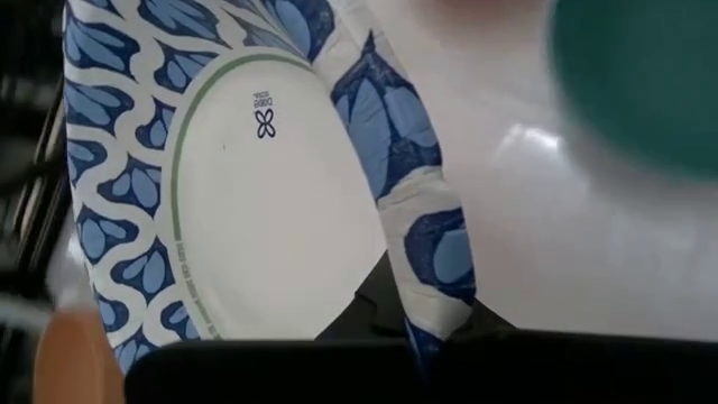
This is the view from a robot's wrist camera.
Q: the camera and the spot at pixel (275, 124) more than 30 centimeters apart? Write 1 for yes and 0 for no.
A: 0
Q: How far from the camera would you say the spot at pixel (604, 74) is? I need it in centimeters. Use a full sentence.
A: The camera is separated from the spot at pixel (604, 74) by 23 centimeters.
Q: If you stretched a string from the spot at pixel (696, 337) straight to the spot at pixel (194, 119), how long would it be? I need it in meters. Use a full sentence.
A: A string stretched from the spot at pixel (696, 337) to the spot at pixel (194, 119) would measure 0.29 meters.
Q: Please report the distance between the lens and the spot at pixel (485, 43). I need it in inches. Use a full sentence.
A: The camera sees the spot at pixel (485, 43) at a depth of 11 inches.
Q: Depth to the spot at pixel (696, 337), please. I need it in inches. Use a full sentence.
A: From where the picture was taken, the spot at pixel (696, 337) is about 8 inches away.
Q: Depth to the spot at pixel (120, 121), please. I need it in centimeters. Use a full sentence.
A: The spot at pixel (120, 121) appears at a camera distance of 16 centimeters.
